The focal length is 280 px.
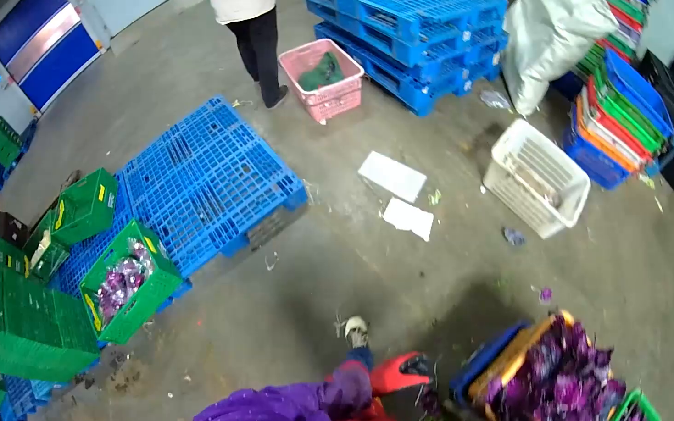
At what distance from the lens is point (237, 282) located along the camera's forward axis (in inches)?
50.98

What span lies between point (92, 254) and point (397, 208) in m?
1.838

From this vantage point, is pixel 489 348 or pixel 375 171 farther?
pixel 375 171

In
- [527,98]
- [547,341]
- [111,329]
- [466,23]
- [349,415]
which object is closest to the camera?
[349,415]

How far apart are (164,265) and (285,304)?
60.7 cm

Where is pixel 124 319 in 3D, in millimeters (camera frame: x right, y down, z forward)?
(-996, 526, 983)

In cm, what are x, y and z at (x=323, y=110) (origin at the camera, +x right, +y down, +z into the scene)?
(-7.8, -60.1, 163.6)

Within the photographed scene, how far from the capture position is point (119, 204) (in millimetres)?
1389

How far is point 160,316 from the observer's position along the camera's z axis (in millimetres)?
1225

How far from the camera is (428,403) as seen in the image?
97.7 cm

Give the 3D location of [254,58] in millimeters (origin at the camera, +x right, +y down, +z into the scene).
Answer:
(-521, -963, 1557)

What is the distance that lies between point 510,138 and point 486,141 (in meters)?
0.212

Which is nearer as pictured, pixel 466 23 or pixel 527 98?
pixel 466 23

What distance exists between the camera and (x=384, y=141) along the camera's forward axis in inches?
63.40

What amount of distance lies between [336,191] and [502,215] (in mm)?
909

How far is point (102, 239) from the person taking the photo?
4.258 ft

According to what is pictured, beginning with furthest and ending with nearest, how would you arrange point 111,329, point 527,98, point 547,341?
point 527,98 → point 111,329 → point 547,341

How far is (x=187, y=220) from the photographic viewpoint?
1.354m

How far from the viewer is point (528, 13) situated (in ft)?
3.733

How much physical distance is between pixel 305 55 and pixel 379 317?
1.675 metres

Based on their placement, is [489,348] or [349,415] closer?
[349,415]

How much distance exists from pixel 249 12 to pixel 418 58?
0.906m

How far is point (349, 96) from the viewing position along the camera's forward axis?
63.51 inches
